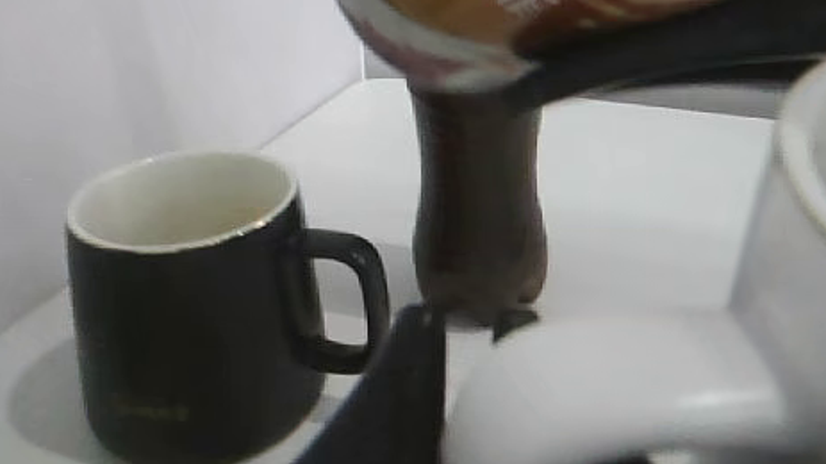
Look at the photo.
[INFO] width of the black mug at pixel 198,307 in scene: 0.108 metres
